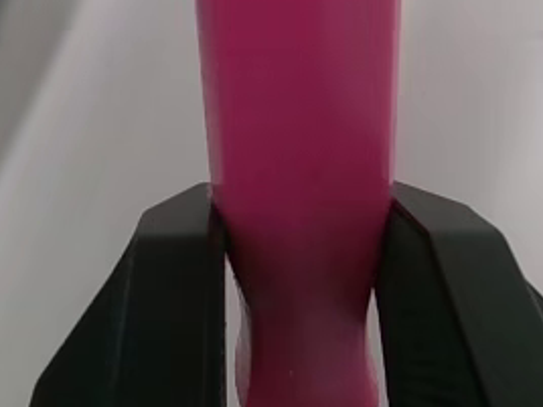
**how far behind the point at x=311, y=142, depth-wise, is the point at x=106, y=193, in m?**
0.060

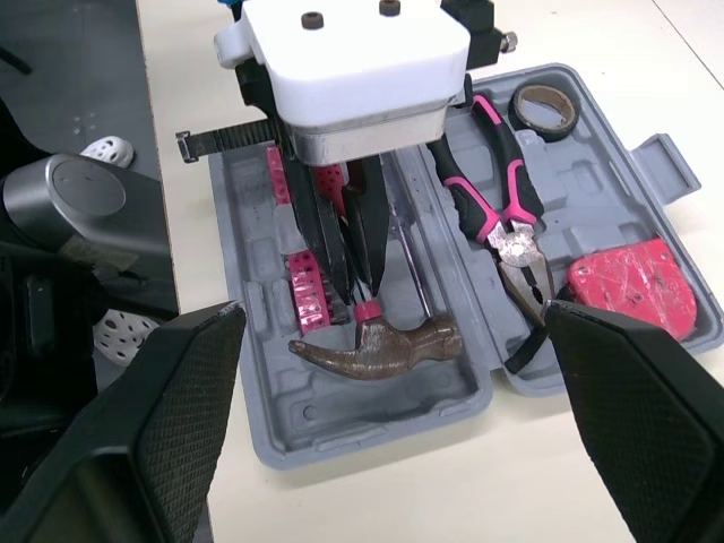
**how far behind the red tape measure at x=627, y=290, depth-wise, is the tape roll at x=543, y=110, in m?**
0.060

